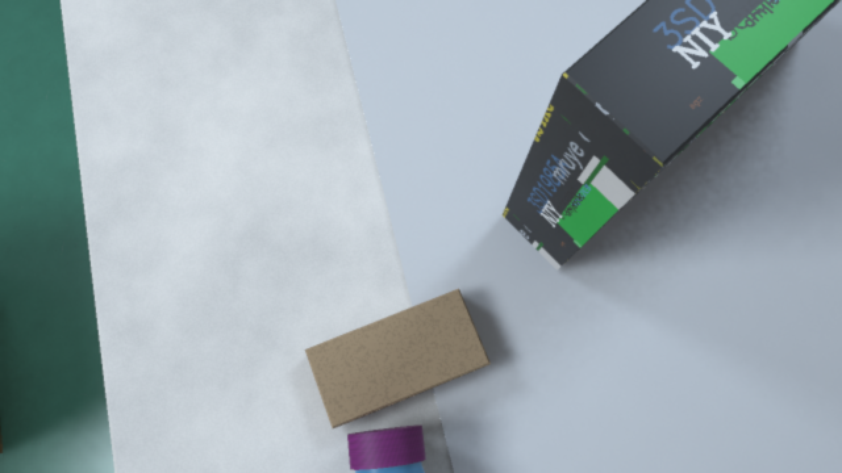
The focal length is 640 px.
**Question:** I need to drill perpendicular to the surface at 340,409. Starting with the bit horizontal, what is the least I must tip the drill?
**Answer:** 90°

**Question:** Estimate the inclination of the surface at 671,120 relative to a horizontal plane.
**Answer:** 0°

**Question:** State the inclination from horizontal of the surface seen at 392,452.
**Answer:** 12°

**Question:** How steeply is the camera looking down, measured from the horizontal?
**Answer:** 75°

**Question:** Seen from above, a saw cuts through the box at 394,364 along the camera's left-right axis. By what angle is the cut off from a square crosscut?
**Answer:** 69°

